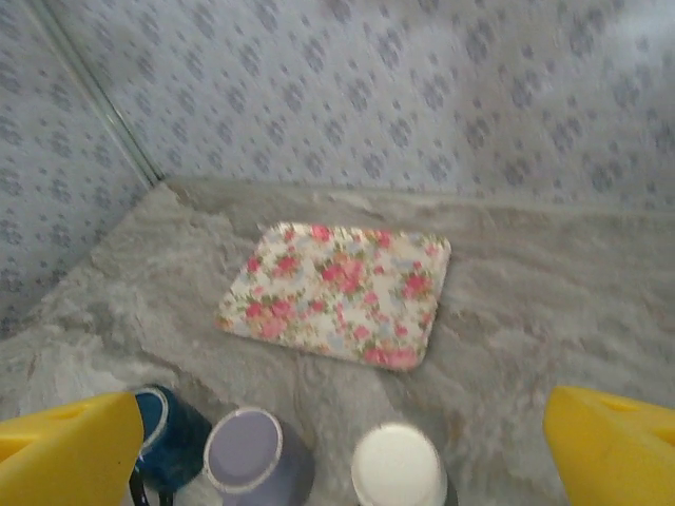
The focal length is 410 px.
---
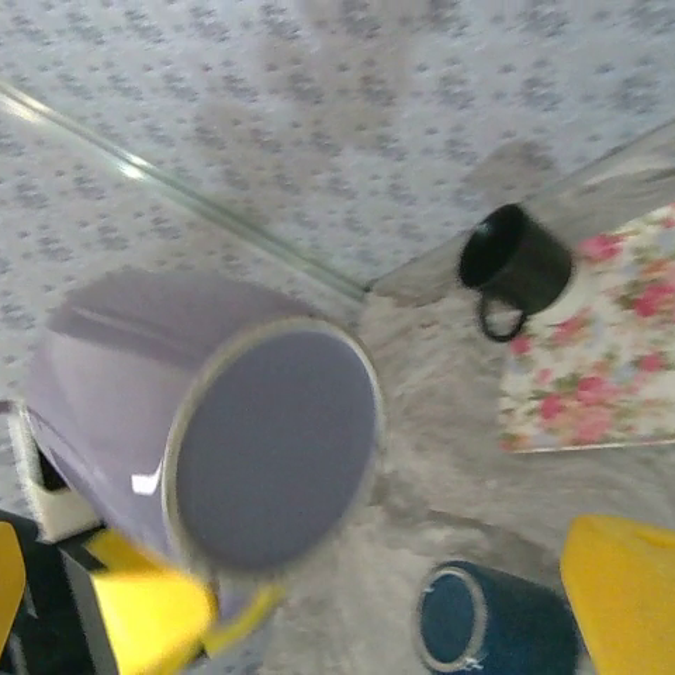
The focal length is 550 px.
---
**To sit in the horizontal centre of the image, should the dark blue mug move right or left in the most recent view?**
left

